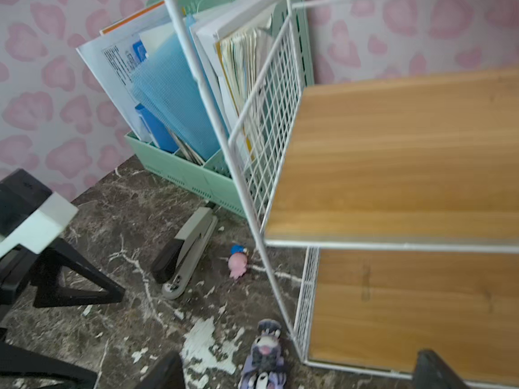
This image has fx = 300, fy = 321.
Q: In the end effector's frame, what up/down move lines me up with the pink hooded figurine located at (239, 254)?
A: 20.1 centimeters down
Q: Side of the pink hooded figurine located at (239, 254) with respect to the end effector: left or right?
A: left
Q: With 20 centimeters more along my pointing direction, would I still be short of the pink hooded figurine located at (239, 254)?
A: Yes
